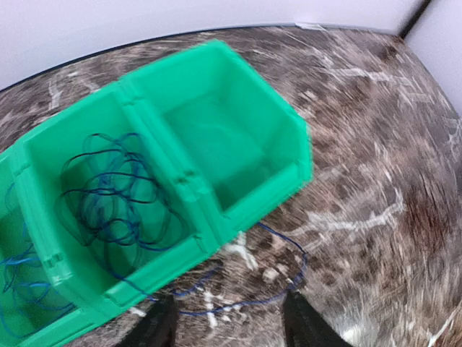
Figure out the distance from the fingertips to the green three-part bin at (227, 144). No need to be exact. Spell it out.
Twenty-one centimetres
